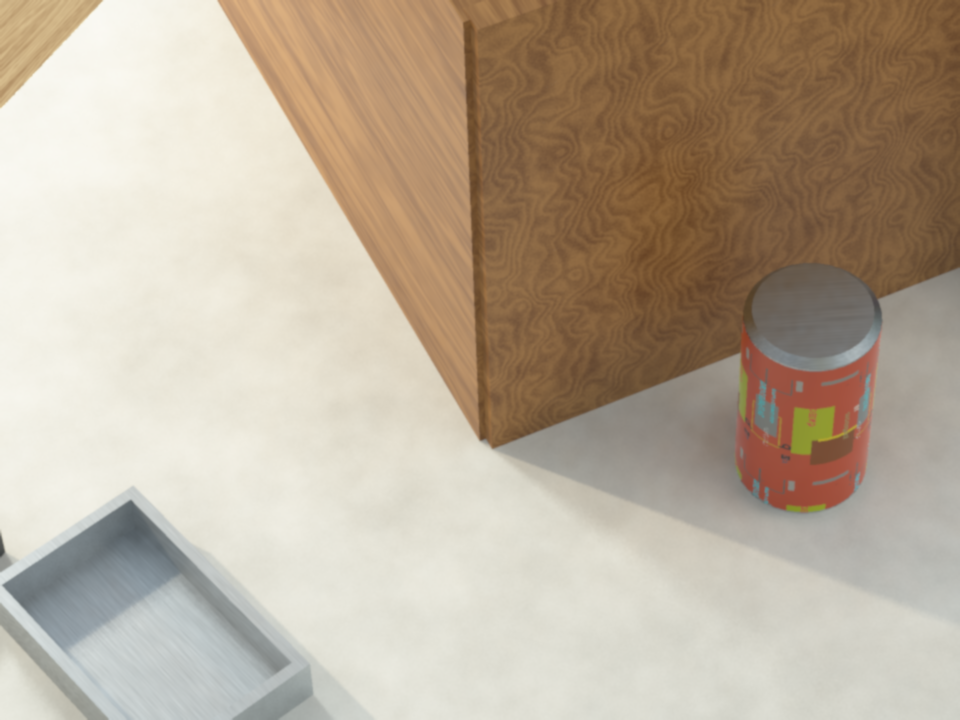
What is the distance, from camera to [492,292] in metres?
1.601

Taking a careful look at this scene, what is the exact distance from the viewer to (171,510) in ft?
5.499

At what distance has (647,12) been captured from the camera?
150.2 centimetres

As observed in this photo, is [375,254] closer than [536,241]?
No

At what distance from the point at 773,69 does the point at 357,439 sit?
0.973 feet

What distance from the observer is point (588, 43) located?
1.499 meters

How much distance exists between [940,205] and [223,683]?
17.38 inches

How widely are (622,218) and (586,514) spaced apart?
159 mm

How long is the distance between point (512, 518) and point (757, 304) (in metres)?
0.174

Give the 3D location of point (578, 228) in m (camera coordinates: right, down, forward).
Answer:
(0.047, -0.063, 1.594)

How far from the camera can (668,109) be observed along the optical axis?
5.114 ft

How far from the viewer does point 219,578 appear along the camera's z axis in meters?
1.617

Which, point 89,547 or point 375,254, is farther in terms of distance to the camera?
point 375,254

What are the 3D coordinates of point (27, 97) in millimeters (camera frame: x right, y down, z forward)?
(-251, -145, 1856)

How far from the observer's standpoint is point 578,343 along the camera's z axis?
1662 millimetres

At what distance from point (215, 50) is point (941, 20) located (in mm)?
460

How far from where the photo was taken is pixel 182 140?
1833 millimetres

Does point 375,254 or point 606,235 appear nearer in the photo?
point 606,235

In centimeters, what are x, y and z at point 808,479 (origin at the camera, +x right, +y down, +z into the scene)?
(16.1, 5.8, 163.9)

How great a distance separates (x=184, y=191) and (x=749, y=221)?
1.095 feet

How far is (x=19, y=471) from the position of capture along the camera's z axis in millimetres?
1694
